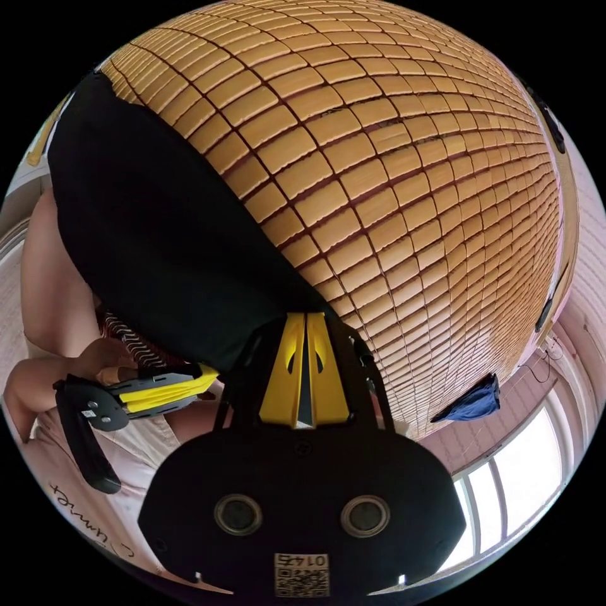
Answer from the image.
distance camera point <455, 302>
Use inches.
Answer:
about 8.2 in
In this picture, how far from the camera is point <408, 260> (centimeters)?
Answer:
about 16.9 cm
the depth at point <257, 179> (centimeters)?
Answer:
about 11.7 cm
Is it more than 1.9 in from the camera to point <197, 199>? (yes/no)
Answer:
yes
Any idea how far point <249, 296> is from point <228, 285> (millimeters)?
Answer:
about 23 mm
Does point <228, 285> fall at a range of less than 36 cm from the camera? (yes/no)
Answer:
yes
